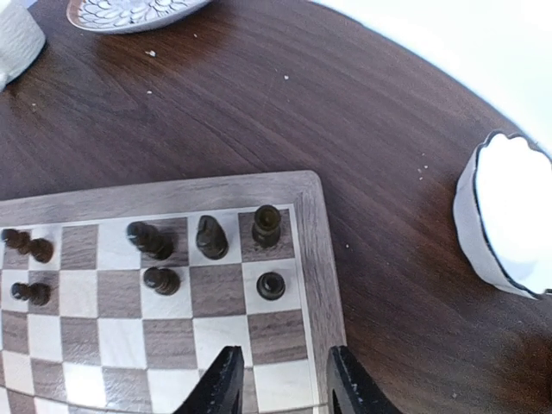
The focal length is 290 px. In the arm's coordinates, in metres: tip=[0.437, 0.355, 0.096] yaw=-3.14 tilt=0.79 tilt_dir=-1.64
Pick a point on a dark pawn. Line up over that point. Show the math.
Dark pawn: at (164, 280)
Where the gripper would land: (277, 344)
Offset right in the image: about -0.058 m
Offset up in the image: about 0.032 m
Image right, in the arm's axes = (cos(yaw), sin(yaw)) = (cos(-3.14), sin(-3.14)) = (-1.000, -0.002)
Image up, in the arm's axes = (-sin(yaw), cos(yaw)) = (0.002, -1.000)
Move = offset right * image right + offset up * image up = -0.058 * (-1.000, -0.002) + 0.032 * (0.002, -1.000) = (0.058, -0.032) m
Target = tip + move = (0.437, 0.355) + (0.058, -0.032) = (0.495, 0.323) m
Length of the move = sqrt(0.058^2 + (-0.032)^2) = 0.066 m
Already lined up (within 0.02 m)? 0.066 >= 0.02, so no
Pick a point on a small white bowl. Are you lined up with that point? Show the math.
Small white bowl: at (520, 273)
Where the gripper would land: (277, 344)
Offset right in the image: about 0.206 m
Offset up in the image: about 0.029 m
Image right, in the arm's axes = (cos(yaw), sin(yaw)) = (cos(-3.14), sin(-3.14)) = (-1.000, -0.002)
Image up, in the arm's axes = (-sin(yaw), cos(yaw)) = (0.002, -1.000)
Move = offset right * image right + offset up * image up = 0.206 * (-1.000, -0.002) + 0.029 * (0.002, -1.000) = (-0.206, -0.029) m
Target = tip + move = (0.437, 0.355) + (-0.206, -0.029) = (0.231, 0.326) m
Length of the move = sqrt((-0.206)^2 + (-0.029)^2) = 0.208 m
Lined up (within 0.02 m)? 0.208 >= 0.02, so no
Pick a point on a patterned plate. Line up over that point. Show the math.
Patterned plate: at (102, 16)
Where the gripper would land: (277, 344)
Offset right in the image: about -0.207 m
Offset up in the image: about 0.319 m
Image right, in the arm's axes = (cos(yaw), sin(yaw)) = (cos(-3.14), sin(-3.14)) = (-1.000, -0.002)
Image up, in the arm's axes = (-sin(yaw), cos(yaw)) = (0.002, -1.000)
Move = offset right * image right + offset up * image up = -0.207 * (-1.000, -0.002) + 0.319 * (0.002, -1.000) = (0.208, -0.319) m
Target = tip + move = (0.437, 0.355) + (0.208, -0.319) = (0.645, 0.036) m
Length of the move = sqrt(0.208^2 + (-0.319)^2) = 0.381 m
Already lined up (within 0.02 m)? 0.381 >= 0.02, so no
